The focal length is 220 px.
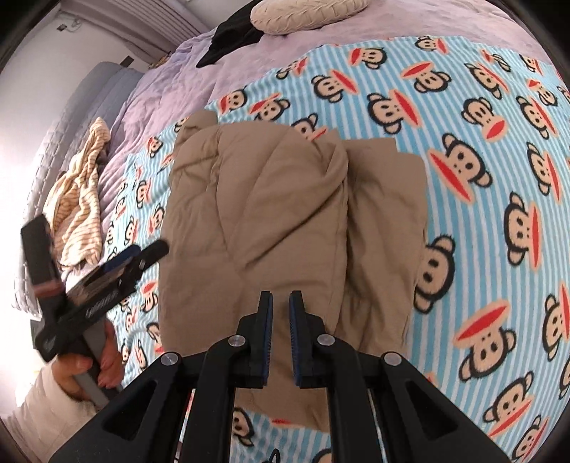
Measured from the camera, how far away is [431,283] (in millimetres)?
165

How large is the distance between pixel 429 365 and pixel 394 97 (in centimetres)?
32.8

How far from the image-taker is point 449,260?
161mm

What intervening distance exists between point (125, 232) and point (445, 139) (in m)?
0.68

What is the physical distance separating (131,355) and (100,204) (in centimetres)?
52.4

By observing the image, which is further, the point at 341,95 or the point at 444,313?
the point at 341,95

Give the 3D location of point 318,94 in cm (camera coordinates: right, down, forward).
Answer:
(6.2, -23.2, 28.2)

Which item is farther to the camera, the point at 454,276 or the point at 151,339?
the point at 151,339

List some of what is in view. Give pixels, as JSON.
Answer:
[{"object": "blue-striped monkey-print blanket", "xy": [480, 106]}, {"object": "tan padded garment", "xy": [285, 213]}]

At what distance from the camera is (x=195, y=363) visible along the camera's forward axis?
0.239 feet

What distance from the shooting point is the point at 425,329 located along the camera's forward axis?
0.15m

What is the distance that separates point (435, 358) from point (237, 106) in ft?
1.66

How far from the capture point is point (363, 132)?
23.8 cm

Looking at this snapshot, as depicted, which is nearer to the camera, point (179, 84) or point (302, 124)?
point (302, 124)

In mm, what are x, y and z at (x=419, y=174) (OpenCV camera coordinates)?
(147, -70, 186)

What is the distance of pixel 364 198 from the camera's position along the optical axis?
19.5 cm

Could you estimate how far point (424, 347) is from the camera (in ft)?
0.49

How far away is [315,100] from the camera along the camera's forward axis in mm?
285
